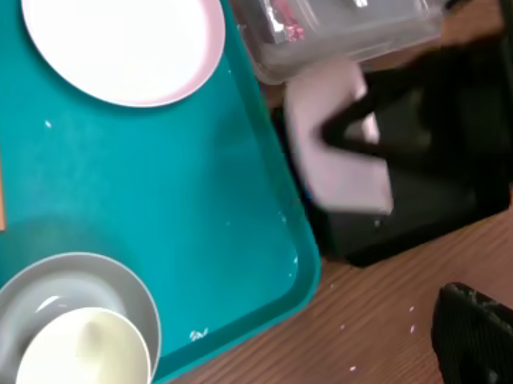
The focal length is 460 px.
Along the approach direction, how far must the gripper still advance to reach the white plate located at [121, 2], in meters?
0.371 meters

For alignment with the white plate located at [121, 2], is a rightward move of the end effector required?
no

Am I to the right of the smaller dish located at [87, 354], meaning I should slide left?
yes

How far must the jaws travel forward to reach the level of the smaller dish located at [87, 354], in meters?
0.113 meters

